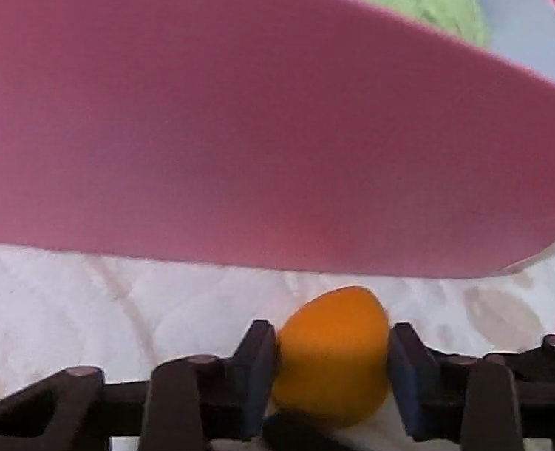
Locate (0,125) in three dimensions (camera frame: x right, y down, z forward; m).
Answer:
(-0.062, -0.022, 0.111)

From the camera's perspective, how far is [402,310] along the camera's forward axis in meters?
0.214

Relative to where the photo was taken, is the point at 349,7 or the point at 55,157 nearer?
the point at 349,7

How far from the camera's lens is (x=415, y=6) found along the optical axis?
23.0 centimetres

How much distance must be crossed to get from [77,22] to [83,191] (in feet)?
0.178

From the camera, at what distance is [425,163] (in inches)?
5.99

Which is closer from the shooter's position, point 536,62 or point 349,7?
point 349,7

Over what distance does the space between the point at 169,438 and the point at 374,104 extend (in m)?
0.088

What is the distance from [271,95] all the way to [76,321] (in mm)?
88

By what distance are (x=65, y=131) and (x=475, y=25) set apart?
20.1 cm

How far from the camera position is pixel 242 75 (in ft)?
0.371

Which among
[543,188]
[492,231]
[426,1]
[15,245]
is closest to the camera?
[15,245]

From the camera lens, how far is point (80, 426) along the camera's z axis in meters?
0.074

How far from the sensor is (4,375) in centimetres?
13.6

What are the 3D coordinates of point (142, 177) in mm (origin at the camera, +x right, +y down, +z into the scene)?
(-34, -12, 138)

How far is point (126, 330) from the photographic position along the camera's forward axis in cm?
16.0

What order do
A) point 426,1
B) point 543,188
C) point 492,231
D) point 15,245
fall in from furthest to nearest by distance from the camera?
1. point 426,1
2. point 492,231
3. point 543,188
4. point 15,245

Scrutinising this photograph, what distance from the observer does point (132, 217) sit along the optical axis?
153 mm

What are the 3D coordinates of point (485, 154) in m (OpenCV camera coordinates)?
(0.060, -0.021, 0.153)

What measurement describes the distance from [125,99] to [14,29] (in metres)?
0.029

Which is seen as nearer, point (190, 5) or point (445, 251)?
point (190, 5)

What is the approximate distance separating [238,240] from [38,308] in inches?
2.57

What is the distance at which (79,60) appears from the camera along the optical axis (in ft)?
0.331
